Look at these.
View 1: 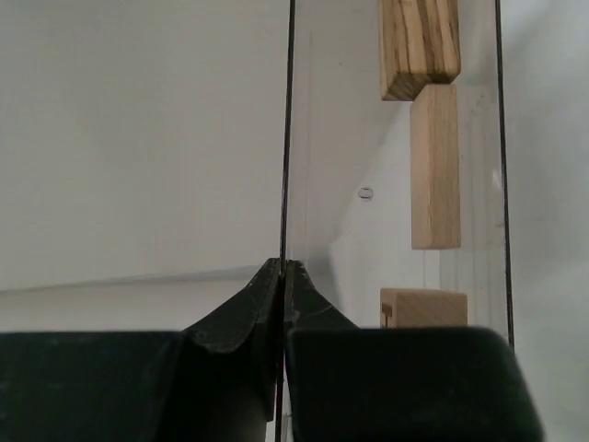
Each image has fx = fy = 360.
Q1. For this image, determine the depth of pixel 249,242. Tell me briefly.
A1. 21.2 inches.

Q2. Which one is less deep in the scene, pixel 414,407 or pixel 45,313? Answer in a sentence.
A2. It's pixel 414,407.

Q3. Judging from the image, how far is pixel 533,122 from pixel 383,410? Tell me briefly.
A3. Best guess: 9.5 inches.

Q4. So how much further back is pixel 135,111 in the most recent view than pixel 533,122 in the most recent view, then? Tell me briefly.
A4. Approximately 3.5 inches.

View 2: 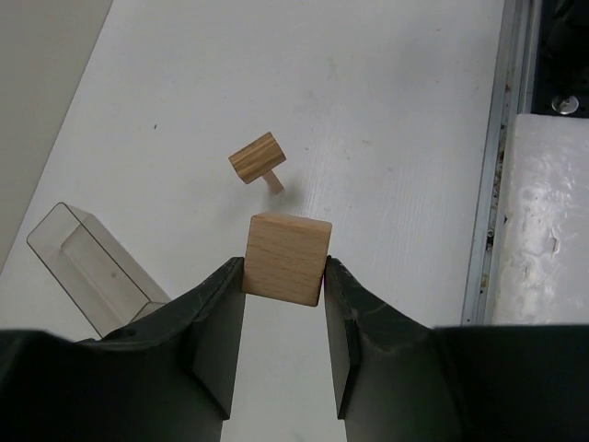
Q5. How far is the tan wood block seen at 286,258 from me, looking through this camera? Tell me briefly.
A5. 5.2 inches, roughly.

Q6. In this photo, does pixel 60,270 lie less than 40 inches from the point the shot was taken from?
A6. yep

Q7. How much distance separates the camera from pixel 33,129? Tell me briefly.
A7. Approximately 23.5 inches.

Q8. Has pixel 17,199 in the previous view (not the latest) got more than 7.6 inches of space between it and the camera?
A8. yep

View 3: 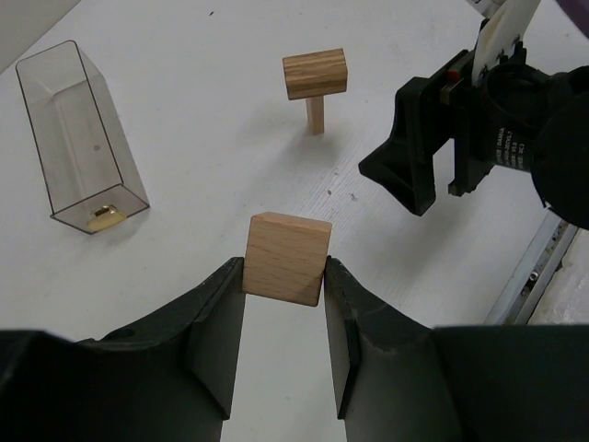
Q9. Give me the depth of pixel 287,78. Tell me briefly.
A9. About 13.4 inches.

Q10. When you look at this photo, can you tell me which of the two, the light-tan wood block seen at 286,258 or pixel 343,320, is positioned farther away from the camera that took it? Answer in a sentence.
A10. I think the light-tan wood block seen at 286,258.

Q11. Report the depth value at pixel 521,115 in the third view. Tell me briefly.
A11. Looks like 8.4 inches.

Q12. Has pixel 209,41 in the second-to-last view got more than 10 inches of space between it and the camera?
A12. yep

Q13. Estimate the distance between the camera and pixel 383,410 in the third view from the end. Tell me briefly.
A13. 1.1 inches.

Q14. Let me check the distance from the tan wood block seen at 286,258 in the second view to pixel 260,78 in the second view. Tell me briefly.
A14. Around 20.3 inches.

